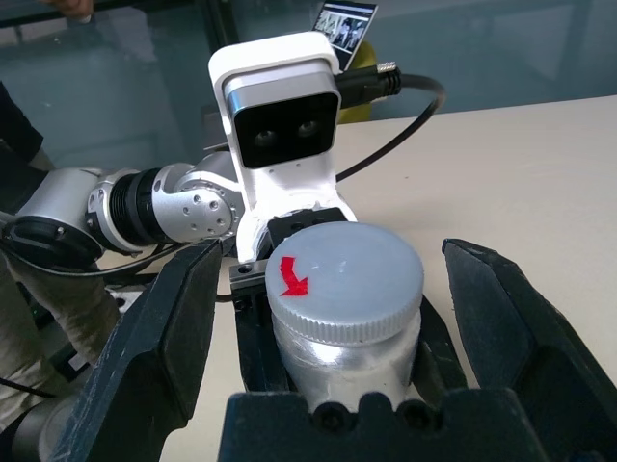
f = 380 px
Input: So how far away from us is the bottle at [343, 313] in this picture?
A. 4.2 inches
B. 2.2 inches
Output: A
Input: Can you measure the bottle at [343, 313] to the spot at [254, 239]?
A. 3.6 inches
B. 1.8 inches
Output: A
Input: Tell me the distance between the camera and the spot at [254, 239].
A. 7.4 inches
B. 4.6 inches
C. 2.8 inches
D. 1.7 inches
Output: A
Input: Work out whether the spot at [309, 41] or the spot at [24, 246] is the more distant one.
A. the spot at [24, 246]
B. the spot at [309, 41]
Output: A
Input: Compare the depth of the spot at [348, 292] and the spot at [256, 158]; which is closer to the camera?
A. the spot at [348, 292]
B. the spot at [256, 158]
Output: A
Input: Not the pixel distance, the real one: how far is the spot at [24, 246] from the spot at [256, 158]?
A. 8.4 inches
B. 14.9 inches
C. 2.6 inches
D. 4.7 inches
Output: A
